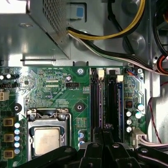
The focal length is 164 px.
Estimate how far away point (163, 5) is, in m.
0.158
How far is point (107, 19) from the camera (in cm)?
21.3
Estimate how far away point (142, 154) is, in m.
0.097
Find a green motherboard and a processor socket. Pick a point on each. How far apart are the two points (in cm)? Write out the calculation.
Green motherboard: at (55, 83), depth ≈ 19.7 cm
Processor socket: at (47, 139), depth ≈ 18.8 cm
Gap across the image ≈ 6.5 cm
Depth gap = 19.7 - 18.8 = 0.9 cm
Total distance = sqrt(gap across the image^2 + depth gap^2) = sqrt(6.5^2 + 0.9^2) = 6.6 cm
